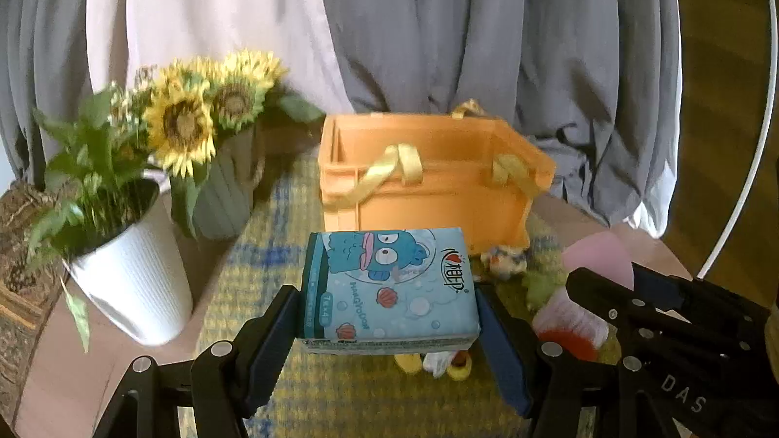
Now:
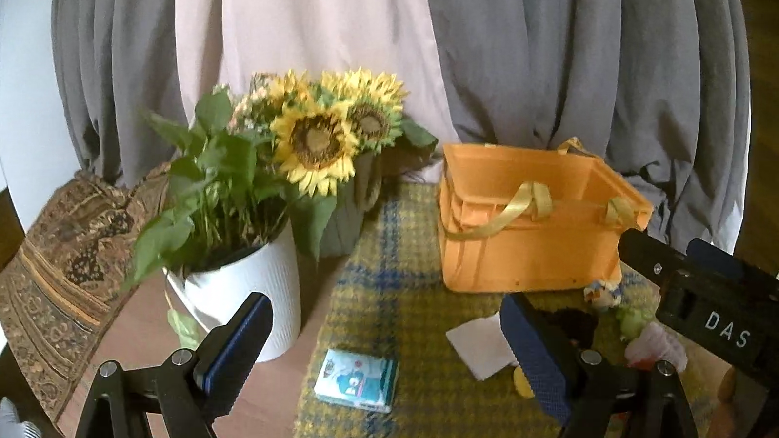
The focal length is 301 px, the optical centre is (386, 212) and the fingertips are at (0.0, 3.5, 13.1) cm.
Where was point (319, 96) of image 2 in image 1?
[186, 82]
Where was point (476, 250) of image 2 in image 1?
[352, 221]
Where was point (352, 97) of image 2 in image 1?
[220, 79]
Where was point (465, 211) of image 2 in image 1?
[328, 180]
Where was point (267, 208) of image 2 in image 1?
[138, 193]
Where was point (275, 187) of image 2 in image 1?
[135, 172]
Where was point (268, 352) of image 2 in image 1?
[160, 333]
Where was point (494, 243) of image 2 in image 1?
[369, 212]
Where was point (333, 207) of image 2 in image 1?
[199, 186]
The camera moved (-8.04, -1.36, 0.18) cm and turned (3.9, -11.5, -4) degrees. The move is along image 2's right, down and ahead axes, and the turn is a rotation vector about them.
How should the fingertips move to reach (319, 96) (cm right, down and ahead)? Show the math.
In image 1: (186, 82)
Lens distortion: too large to triangulate
Depth by eye ≈ 29.7 cm
Right of the camera ≈ -7.1 cm
Down from the camera ≈ -12.3 cm
From the fingertips = (right, down, depth) − fingertips = (-7.1, -12.3, 29.7) − (0.0, 3.5, 13.1) = (-7.1, -15.8, 16.6) cm
Between the fingers? no
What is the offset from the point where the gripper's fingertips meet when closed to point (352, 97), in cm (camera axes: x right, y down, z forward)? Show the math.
In image 1: (220, 79)
Lens distortion: too large to triangulate
Depth by eye ≈ 32.3 cm
Right of the camera ≈ -3.8 cm
Down from the camera ≈ -13.0 cm
From the fingertips = (right, down, depth) − fingertips = (-3.8, -13.0, 32.3) − (0.0, 3.5, 13.1) = (-3.8, -16.5, 19.2) cm
Between the fingers? no
